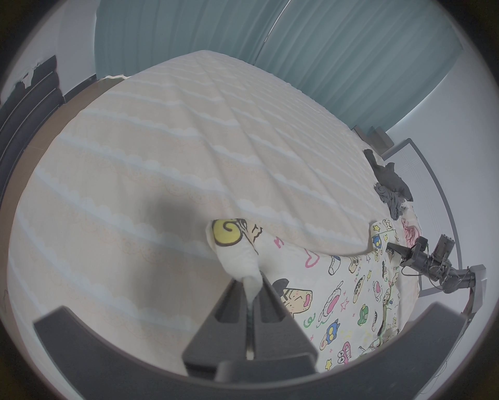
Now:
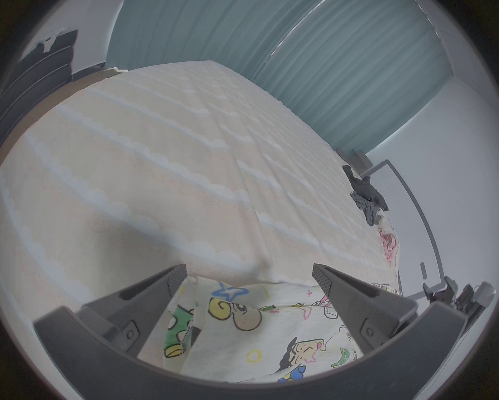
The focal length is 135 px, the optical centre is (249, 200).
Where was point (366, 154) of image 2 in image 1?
[387, 132]
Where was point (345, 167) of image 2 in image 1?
[366, 152]
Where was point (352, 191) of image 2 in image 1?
[375, 182]
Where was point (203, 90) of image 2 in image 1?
[192, 96]
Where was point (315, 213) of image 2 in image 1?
[337, 239]
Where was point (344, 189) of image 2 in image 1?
[368, 184]
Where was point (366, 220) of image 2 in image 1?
[390, 214]
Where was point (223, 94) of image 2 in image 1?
[218, 95]
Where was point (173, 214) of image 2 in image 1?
[177, 301]
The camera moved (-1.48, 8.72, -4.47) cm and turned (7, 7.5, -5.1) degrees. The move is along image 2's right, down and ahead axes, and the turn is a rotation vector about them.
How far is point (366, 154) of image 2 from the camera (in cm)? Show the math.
In image 1: (387, 132)
Lens distortion: too large to triangulate
Depth by eye: about 145.3 cm
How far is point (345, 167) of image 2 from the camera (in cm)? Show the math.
In image 1: (366, 152)
Lens distortion: too large to triangulate
Depth by eye: about 88.8 cm
